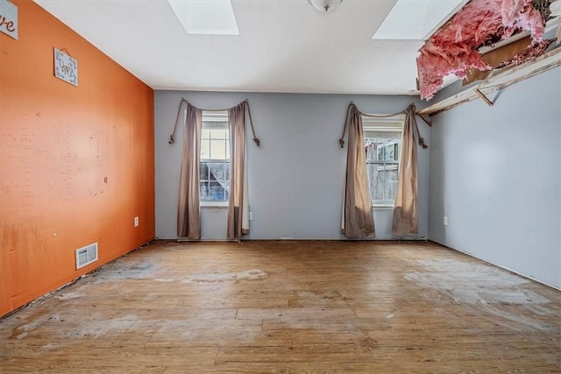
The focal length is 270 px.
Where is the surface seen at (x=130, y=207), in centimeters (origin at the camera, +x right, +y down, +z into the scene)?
(-193, 26, 340)

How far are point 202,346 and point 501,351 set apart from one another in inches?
66.7

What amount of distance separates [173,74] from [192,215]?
1.96m

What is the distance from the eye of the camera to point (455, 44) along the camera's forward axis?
221 cm

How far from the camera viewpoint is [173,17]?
2178 mm

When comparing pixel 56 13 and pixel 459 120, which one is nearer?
pixel 56 13

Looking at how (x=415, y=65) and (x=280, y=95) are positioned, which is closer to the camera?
(x=415, y=65)

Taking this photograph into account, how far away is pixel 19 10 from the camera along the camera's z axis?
1.88m

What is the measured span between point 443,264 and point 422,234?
1.29 metres

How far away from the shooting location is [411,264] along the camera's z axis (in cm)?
301

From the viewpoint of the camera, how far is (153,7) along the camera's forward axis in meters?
2.04

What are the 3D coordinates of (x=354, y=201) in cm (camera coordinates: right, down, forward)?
(113, 23, 405)

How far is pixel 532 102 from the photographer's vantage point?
2531 mm

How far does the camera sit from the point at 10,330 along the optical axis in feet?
5.39

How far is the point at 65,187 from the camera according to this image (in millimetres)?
2312

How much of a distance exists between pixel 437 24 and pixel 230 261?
308 centimetres

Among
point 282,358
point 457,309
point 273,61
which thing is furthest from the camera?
point 273,61

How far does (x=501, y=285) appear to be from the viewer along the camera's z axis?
7.95 feet

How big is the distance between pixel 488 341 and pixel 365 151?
307 centimetres

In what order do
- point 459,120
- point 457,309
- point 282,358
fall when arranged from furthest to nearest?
point 459,120, point 457,309, point 282,358

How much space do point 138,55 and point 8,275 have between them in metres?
2.30

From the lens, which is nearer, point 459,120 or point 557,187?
point 557,187

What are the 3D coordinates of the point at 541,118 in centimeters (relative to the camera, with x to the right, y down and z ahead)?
(241, -63, 246)
